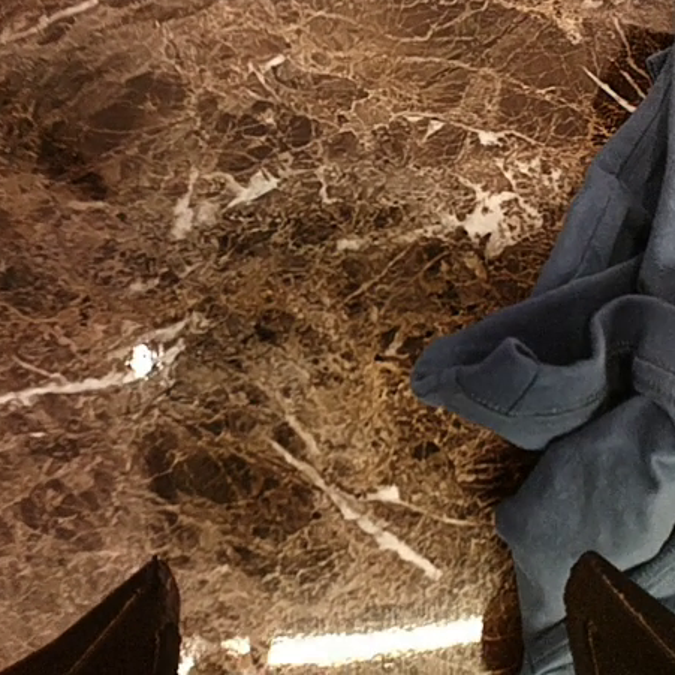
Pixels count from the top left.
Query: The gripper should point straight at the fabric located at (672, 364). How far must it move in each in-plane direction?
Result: right 9.0 cm, up 2.0 cm
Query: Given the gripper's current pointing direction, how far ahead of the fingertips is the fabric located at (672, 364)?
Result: approximately 5.5 cm
